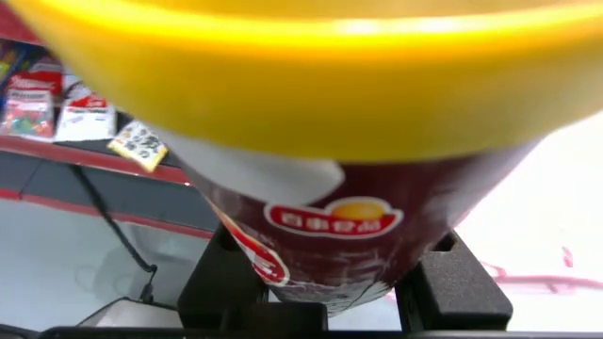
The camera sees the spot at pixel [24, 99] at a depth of 72.5 centimetres.
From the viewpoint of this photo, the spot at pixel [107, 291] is 103.2 centimetres away.
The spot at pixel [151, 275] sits 105.4 centimetres from the camera.
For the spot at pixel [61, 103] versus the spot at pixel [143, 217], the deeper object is the spot at pixel [143, 217].
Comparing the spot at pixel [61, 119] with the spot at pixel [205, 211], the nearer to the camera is the spot at pixel [61, 119].
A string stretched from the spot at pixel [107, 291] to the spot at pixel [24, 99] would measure 64.8 centimetres.
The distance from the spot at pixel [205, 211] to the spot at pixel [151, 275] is 28.2 centimetres.
